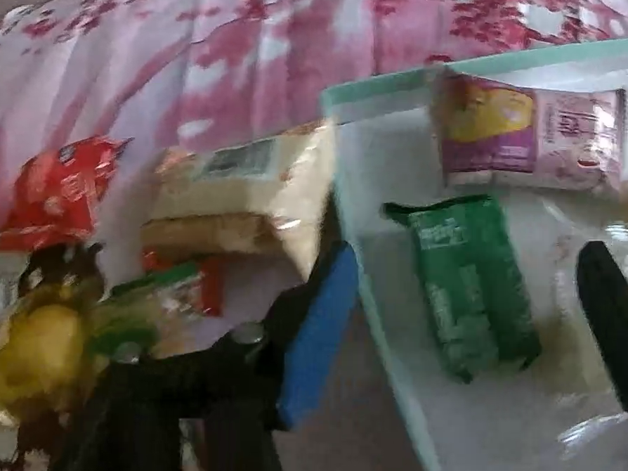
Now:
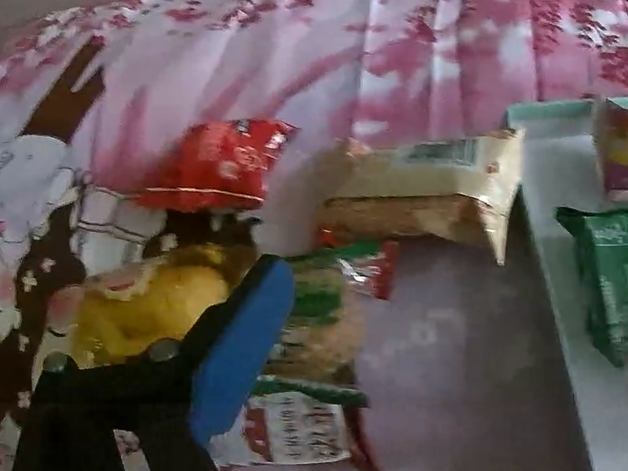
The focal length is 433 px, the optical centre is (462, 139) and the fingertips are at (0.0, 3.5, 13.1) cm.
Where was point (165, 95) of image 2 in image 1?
[19, 124]
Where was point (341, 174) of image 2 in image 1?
[152, 194]
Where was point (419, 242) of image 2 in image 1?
[240, 256]
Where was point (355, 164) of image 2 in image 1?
[162, 181]
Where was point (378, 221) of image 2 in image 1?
[188, 243]
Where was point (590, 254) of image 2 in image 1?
[419, 258]
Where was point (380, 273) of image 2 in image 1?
[205, 293]
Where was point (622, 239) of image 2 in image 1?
[456, 237]
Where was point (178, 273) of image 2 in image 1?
[29, 318]
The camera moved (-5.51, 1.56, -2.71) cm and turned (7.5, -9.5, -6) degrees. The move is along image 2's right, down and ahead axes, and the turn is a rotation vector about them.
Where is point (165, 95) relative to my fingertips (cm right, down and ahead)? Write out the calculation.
Match in image 1: (19, 124)
Lens distortion: too large to triangulate
Depth ~ 24.5 cm
Right of the camera ~ -20.4 cm
Down from the camera ~ -3.0 cm
Offset = (right, down, depth) - fingertips = (-20.4, -3.0, 24.5) - (0.0, 3.5, 13.1) = (-20.4, -6.5, 11.4) cm
Is that point where the fingertips would close? no
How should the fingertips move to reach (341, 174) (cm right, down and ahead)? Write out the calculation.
Match in image 1: (152, 194)
Lens distortion: too large to triangulate
Depth ~ 20.1 cm
Right of the camera ~ -5.8 cm
Down from the camera ~ 1.7 cm
Offset = (right, down, depth) - fingertips = (-5.8, 1.7, 20.1) - (0.0, 3.5, 13.1) = (-5.8, -1.8, 7.0) cm
Is that point where the fingertips would close? no
